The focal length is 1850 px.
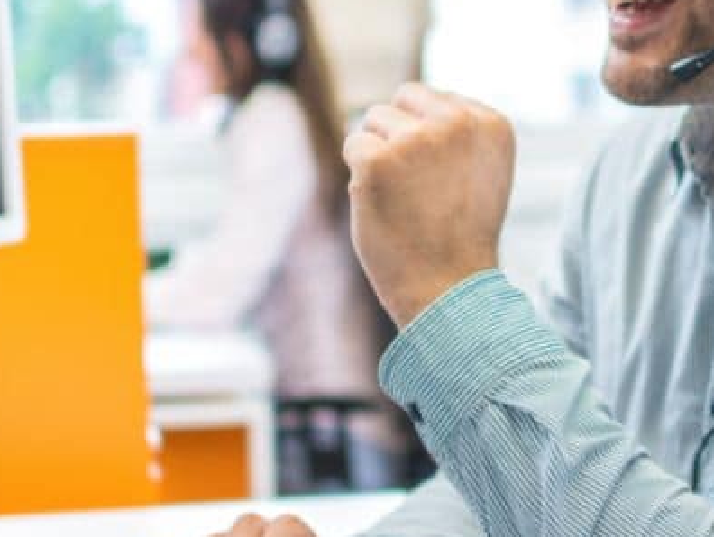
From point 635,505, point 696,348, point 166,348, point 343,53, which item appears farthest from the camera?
point 343,53

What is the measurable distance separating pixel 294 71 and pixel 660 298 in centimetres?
273

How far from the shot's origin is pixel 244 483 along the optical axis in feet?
8.92

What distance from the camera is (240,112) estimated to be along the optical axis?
386 cm

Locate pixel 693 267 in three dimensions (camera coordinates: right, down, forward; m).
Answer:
(0.22, 0.00, 1.21)

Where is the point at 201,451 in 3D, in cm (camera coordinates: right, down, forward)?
(-23, 27, 281)

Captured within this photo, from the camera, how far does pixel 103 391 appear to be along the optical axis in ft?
5.58

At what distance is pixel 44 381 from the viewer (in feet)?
5.49

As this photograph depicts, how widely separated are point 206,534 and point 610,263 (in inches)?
14.4

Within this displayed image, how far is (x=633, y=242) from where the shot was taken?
128cm

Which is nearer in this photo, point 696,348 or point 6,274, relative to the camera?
point 696,348

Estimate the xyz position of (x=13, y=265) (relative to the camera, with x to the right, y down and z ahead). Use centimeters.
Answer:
(-30, 0, 167)

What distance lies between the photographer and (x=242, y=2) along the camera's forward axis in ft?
13.2

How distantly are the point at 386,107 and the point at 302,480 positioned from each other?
9.62 feet

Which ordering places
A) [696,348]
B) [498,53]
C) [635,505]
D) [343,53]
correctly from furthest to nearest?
[498,53] > [343,53] > [696,348] > [635,505]

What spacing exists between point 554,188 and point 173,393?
1951mm

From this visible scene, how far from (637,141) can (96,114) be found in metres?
3.37

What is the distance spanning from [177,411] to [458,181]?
1.88 m

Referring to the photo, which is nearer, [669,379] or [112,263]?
[669,379]

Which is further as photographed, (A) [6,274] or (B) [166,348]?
(B) [166,348]

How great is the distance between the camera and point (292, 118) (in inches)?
151

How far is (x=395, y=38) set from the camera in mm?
4102

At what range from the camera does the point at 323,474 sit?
3.88 meters
